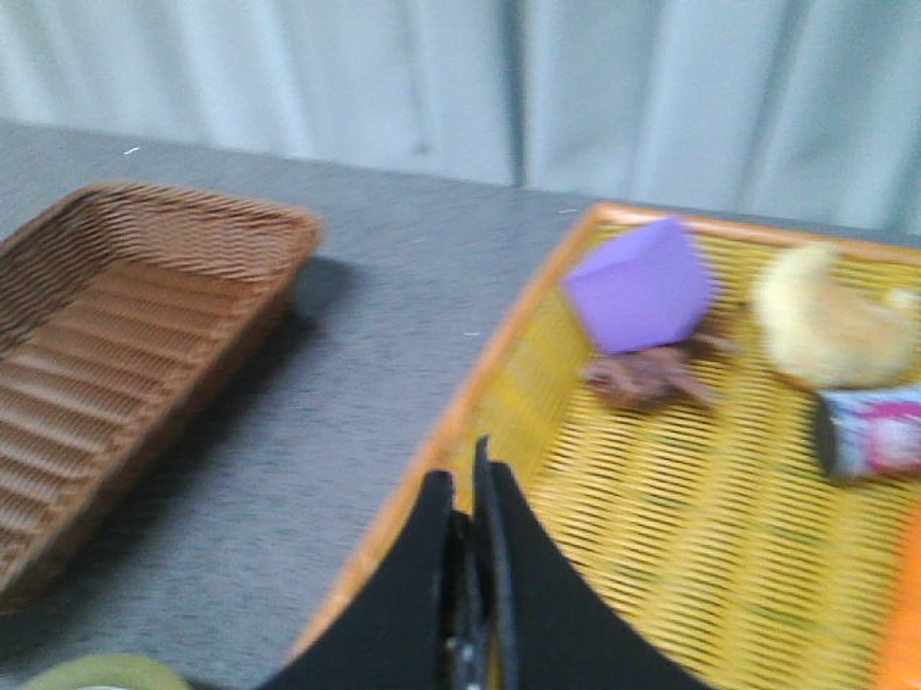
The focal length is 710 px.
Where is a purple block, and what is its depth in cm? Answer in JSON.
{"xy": [641, 293], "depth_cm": 43.1}
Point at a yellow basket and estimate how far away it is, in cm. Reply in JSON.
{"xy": [701, 518], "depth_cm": 38.7}
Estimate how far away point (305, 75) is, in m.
0.655
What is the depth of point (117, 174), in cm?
73.6
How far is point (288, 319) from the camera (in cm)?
55.2
